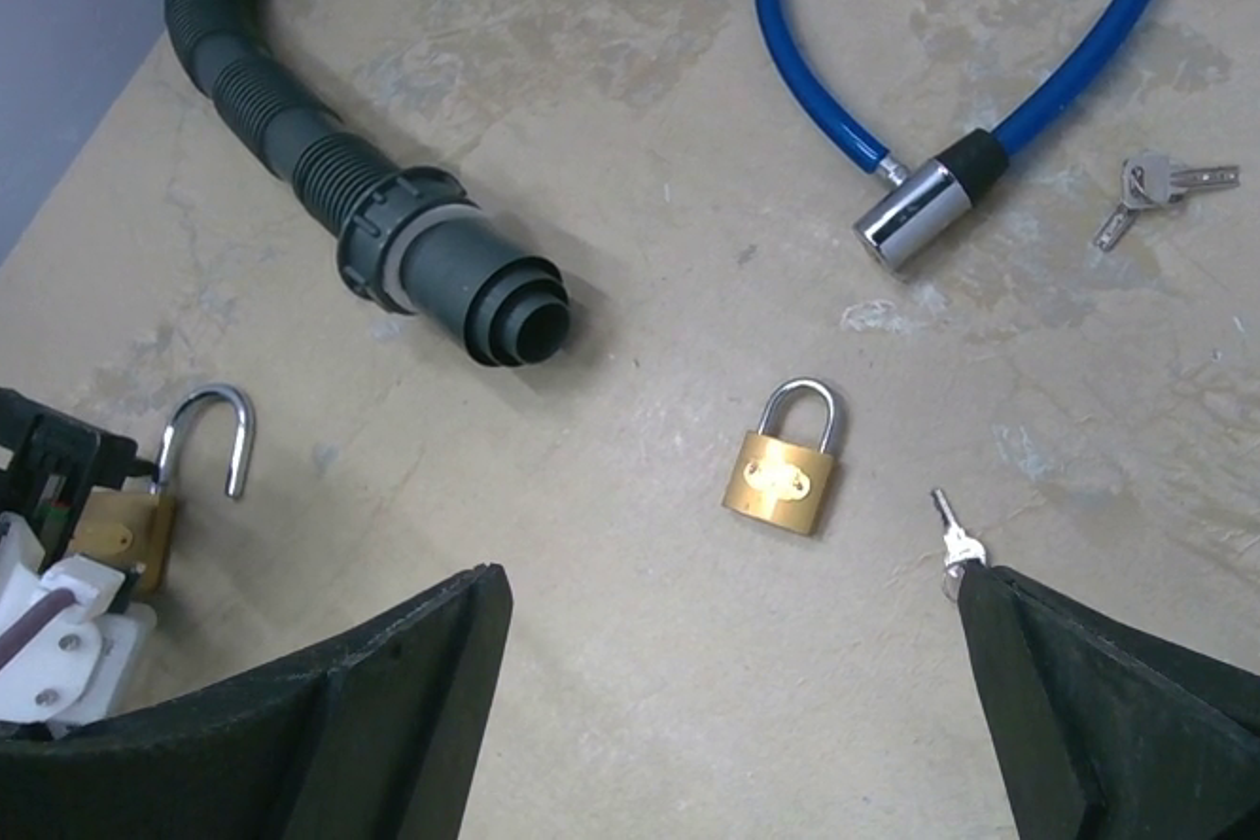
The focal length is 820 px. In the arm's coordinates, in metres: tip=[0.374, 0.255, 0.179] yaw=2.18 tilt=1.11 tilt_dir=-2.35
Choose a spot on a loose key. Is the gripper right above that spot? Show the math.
Loose key: at (956, 532)
Spot straight below the gripper: (894, 643)
Offset right in the image ~ 0.025 m
Offset up in the image ~ 0.037 m
Image right, in the arm's axes = (cos(yaw), sin(yaw)) = (cos(2.18), sin(2.18)) = (-0.572, 0.820)
Image up, in the arm's axes = (-sin(yaw), cos(yaw)) = (-0.820, -0.572)
Move = offset right * image right + offset up * image up = 0.025 * (-0.572, 0.820) + 0.037 * (-0.820, -0.572) = (-0.045, -0.001) m
Goal = tip + move = (0.374, 0.255) + (-0.045, -0.001) = (0.329, 0.254) m
Length of the move = sqrt((-0.045)**2 + (-0.001)**2) = 0.045 m
Lined up (within 0.02 m)? 0.045 >= 0.02, so no
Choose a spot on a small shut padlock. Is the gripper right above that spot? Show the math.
Small shut padlock: at (782, 472)
Spot straight below the gripper: (894, 643)
Offset right in the image ~ -0.036 m
Offset up in the image ~ 0.063 m
Image right, in the arm's axes = (cos(yaw), sin(yaw)) = (cos(2.18), sin(2.18)) = (-0.572, 0.820)
Image up, in the arm's axes = (-sin(yaw), cos(yaw)) = (-0.820, -0.572)
Move = offset right * image right + offset up * image up = -0.036 * (-0.572, 0.820) + 0.063 * (-0.820, -0.572) = (-0.031, -0.066) m
Goal = tip + move = (0.374, 0.255) + (-0.031, -0.066) = (0.343, 0.189) m
Length of the move = sqrt((-0.031)**2 + (-0.066)**2) = 0.073 m
Lined up (within 0.02 m)? 0.073 >= 0.02, so no
